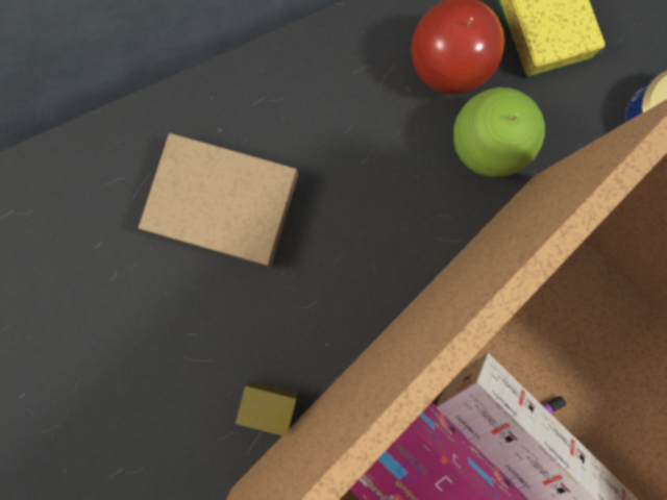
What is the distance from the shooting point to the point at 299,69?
1.621 feet

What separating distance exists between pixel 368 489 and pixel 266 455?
108 mm

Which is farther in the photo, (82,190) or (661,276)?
(82,190)

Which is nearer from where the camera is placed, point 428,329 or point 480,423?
point 428,329

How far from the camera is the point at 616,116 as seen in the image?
1.622 feet

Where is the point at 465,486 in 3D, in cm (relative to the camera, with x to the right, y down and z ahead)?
(9.4, 16.9, 36.5)

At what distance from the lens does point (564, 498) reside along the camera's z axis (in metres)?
0.406

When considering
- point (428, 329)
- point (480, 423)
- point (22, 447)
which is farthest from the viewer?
point (22, 447)

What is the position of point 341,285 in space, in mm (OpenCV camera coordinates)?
(7, 33, 475)

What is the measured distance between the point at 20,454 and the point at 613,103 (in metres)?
0.641

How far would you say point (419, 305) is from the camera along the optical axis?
0.423m

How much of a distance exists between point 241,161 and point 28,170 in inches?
8.10

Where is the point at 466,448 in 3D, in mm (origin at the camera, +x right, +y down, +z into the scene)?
(106, 159, 409)

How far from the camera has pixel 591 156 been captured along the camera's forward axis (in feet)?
1.112

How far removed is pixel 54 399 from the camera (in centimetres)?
46.2

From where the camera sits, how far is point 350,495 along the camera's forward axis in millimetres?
455

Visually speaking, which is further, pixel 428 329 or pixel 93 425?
pixel 93 425

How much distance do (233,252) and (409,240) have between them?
0.531 feet

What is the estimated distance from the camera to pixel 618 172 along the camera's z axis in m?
0.263

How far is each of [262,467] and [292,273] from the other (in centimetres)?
16.7

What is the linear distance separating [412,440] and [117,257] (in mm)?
308

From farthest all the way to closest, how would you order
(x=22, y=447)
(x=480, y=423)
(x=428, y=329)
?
(x=22, y=447)
(x=480, y=423)
(x=428, y=329)

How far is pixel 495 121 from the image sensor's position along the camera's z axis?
1.379ft
